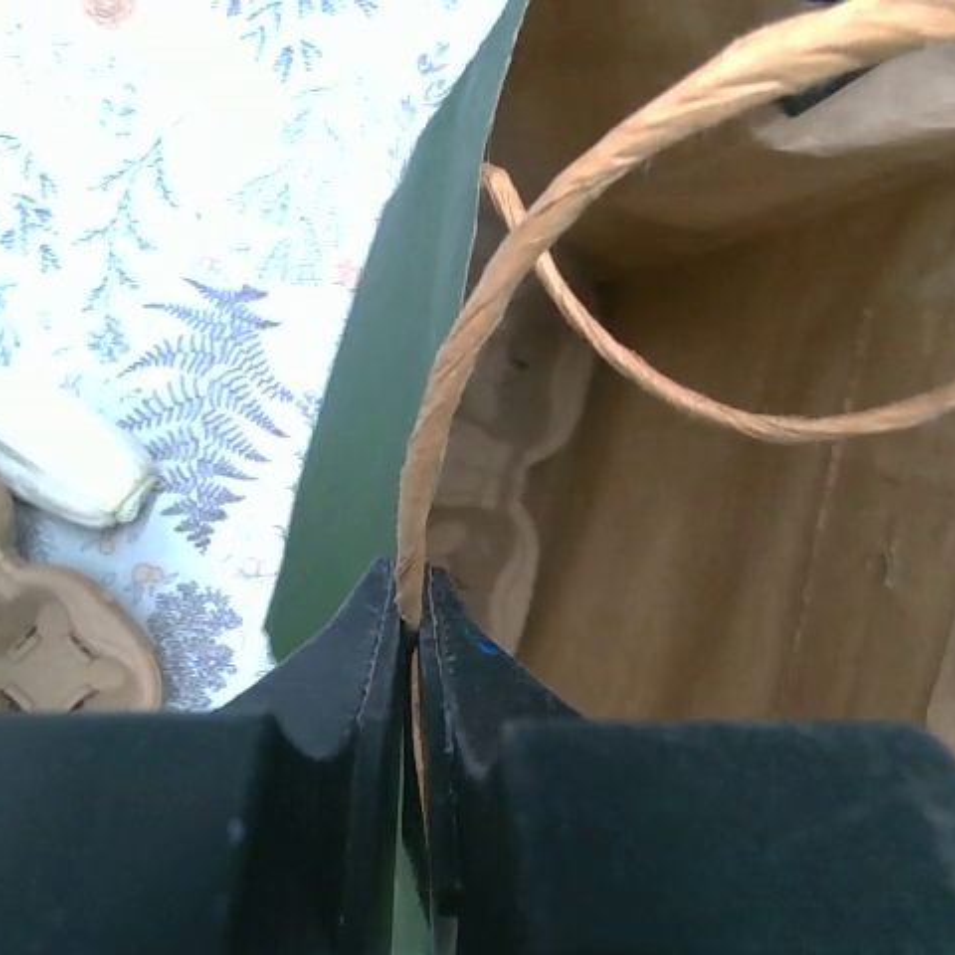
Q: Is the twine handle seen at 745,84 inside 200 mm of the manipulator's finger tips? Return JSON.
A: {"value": true}
